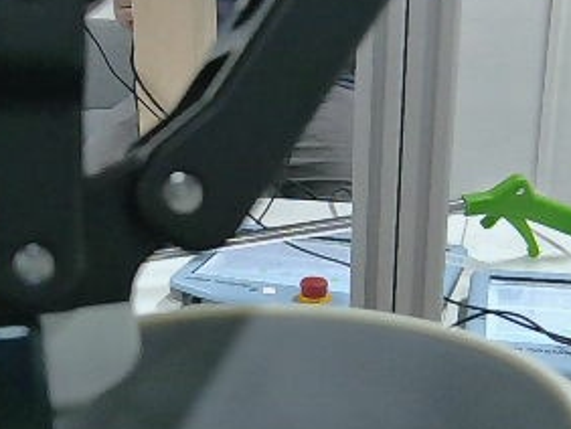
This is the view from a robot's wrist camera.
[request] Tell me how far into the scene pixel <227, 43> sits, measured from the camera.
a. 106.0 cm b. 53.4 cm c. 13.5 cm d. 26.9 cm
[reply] c
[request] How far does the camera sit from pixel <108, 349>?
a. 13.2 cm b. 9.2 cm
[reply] a
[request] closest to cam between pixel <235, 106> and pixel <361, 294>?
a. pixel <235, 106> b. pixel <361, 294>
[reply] a
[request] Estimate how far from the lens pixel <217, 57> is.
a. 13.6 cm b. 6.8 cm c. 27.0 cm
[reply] a
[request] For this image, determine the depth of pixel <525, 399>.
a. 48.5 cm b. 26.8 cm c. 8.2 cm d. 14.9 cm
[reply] d
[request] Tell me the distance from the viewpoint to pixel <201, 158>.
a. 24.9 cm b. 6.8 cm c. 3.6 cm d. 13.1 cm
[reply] d
